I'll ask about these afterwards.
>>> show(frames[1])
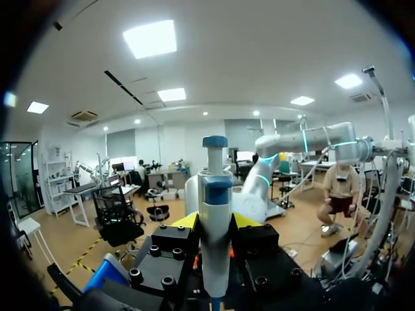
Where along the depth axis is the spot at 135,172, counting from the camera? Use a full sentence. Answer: The spot at 135,172 sits 4.0 metres from the camera.
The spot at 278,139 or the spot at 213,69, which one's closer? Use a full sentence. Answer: Of the spot at 278,139 and the spot at 213,69, the one nearer the lens is the spot at 278,139.
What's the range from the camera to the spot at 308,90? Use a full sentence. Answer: The spot at 308,90 sits 2.6 metres from the camera.
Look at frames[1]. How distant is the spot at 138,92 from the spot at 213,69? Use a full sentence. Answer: The real-world distance between the spot at 213,69 and the spot at 138,92 is approximately 1.6 metres.
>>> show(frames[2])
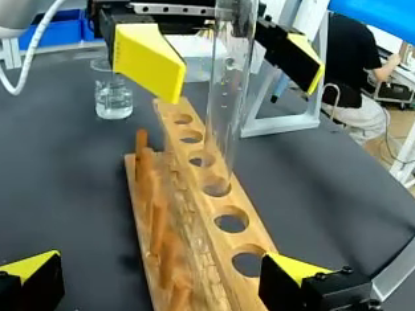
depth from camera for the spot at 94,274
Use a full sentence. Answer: The z-distance from the camera to the spot at 94,274 is 0.2 metres.
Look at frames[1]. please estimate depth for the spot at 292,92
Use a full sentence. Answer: The z-distance from the camera to the spot at 292,92 is 2.9 metres.
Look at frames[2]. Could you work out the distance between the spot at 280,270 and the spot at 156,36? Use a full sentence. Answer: In the real scene, the spot at 280,270 and the spot at 156,36 are separated by 0.1 metres, point to point.
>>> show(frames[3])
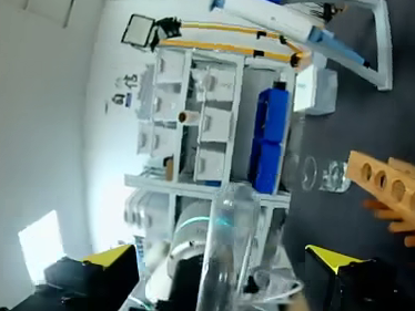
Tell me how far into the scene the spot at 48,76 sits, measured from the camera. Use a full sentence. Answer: From where the picture was taken, the spot at 48,76 is about 1.7 metres away.
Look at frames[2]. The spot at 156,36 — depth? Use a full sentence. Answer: The distance between the lens and the spot at 156,36 is 0.1 metres.
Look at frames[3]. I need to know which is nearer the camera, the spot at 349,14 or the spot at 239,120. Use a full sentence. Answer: Of the spot at 349,14 and the spot at 239,120, the shallower in depth is the spot at 349,14.
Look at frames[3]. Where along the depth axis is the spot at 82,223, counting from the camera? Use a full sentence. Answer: The spot at 82,223 sits 2.6 metres from the camera.
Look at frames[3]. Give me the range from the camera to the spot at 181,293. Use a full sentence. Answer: The range from the camera to the spot at 181,293 is 0.2 metres.
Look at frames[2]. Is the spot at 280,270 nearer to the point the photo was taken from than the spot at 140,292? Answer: Yes.
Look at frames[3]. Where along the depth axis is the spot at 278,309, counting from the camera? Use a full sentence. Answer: From the look of it, the spot at 278,309 is 2.2 metres from the camera.
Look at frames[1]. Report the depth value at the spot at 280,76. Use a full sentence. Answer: The spot at 280,76 sits 2.2 metres from the camera.
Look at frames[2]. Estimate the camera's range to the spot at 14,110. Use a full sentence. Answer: In camera coordinates, the spot at 14,110 has a depth of 0.4 metres.
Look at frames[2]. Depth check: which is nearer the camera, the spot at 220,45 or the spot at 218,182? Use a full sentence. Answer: Between the spot at 220,45 and the spot at 218,182, the one closer to the camera is the spot at 220,45.
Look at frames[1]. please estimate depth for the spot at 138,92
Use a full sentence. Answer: The distance from the camera to the spot at 138,92 is 2.3 metres.
